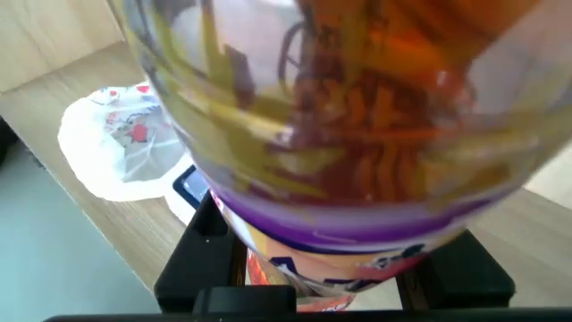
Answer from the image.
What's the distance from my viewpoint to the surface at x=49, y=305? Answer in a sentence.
The surface at x=49, y=305 has a depth from the camera of 40.3 inches.
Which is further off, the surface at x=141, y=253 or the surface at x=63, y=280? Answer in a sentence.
For the surface at x=141, y=253 versus the surface at x=63, y=280, the deeper object is the surface at x=63, y=280.
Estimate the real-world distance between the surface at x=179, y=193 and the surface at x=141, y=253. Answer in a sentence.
The real-world distance between the surface at x=179, y=193 and the surface at x=141, y=253 is approximately 4.1 inches.
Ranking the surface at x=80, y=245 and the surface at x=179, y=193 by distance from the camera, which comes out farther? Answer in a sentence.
Given the surface at x=80, y=245 and the surface at x=179, y=193, the farther one from the lens is the surface at x=80, y=245.
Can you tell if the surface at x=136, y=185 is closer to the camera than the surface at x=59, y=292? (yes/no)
Yes.
